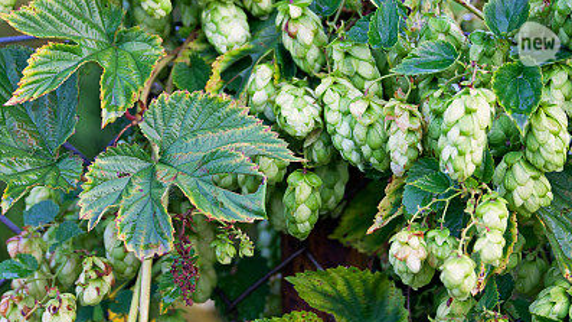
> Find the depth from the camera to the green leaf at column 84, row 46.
0.624 m
